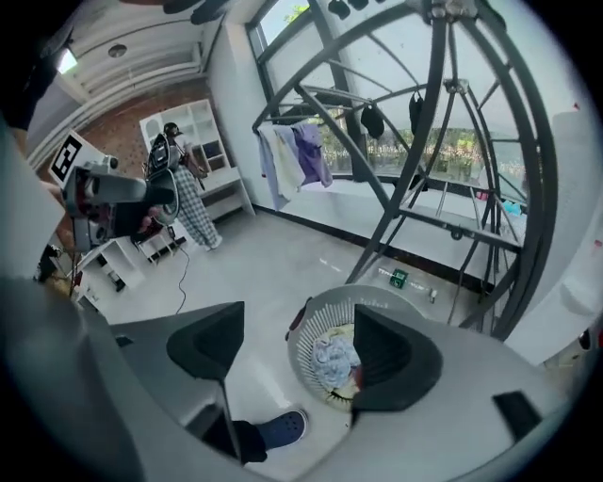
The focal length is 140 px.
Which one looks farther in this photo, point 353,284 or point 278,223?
point 278,223

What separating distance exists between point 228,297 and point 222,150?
2.027 metres

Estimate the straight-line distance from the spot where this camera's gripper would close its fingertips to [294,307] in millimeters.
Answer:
676

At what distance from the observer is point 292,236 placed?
4.282 ft

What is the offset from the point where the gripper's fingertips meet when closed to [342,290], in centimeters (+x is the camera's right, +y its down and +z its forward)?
(14.6, 11.4, 31.9)

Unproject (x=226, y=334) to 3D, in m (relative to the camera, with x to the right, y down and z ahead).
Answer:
(-0.040, 0.054, 0.066)

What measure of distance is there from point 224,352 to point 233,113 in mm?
2255

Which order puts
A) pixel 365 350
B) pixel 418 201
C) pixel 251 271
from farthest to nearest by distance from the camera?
pixel 251 271
pixel 418 201
pixel 365 350

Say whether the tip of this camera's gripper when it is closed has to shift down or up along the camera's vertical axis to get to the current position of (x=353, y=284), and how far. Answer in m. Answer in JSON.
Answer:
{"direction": "down", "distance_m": 0.090}

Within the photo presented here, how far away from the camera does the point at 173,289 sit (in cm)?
102.5

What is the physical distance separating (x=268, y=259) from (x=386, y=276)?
837 millimetres

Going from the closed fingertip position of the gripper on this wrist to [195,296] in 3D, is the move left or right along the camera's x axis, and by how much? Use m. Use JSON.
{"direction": "left", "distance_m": 0.787}

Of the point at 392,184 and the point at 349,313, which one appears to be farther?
the point at 392,184

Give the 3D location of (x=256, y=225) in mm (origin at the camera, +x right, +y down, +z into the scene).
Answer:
(-523, -156, 1743)

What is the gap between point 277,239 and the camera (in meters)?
1.332

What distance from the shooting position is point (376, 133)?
2.500 feet

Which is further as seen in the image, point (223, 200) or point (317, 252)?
point (223, 200)

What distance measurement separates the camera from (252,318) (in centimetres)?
69.2

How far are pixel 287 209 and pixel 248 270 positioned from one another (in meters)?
0.789

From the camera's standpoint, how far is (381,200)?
0.265m

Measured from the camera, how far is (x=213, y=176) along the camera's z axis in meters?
1.535

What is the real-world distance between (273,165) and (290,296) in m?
0.686

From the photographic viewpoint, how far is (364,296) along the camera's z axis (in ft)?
1.367

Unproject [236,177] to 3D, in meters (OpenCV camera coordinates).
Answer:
(-0.810, -0.798, 1.712)

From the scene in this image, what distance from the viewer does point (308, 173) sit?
2.489 feet

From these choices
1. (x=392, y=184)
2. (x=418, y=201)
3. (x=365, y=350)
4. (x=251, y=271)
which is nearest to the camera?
(x=365, y=350)

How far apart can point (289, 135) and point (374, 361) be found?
2.526 ft
